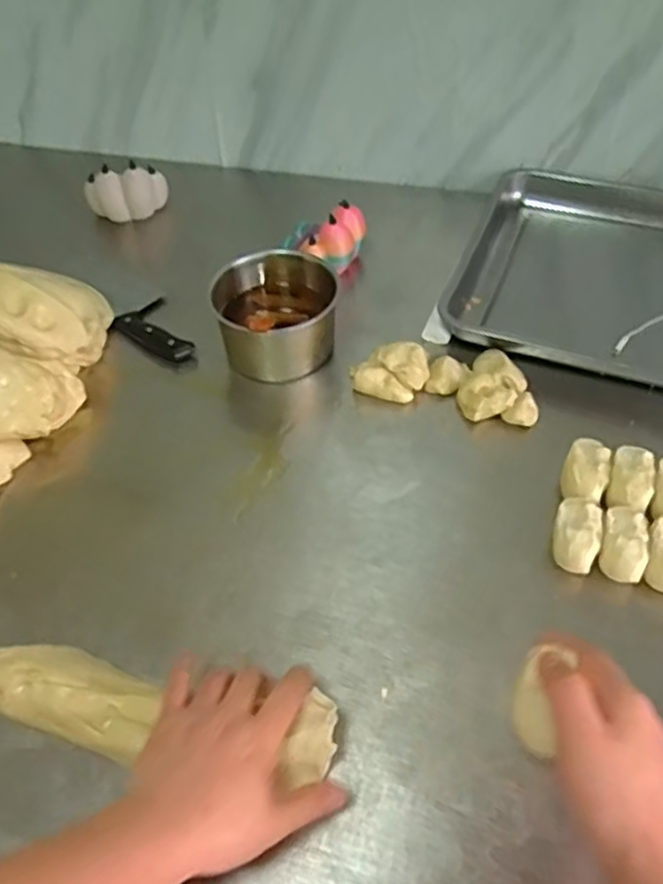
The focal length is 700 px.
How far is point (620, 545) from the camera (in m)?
0.653
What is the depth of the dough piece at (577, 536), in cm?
67.7
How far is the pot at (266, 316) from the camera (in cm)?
89.6
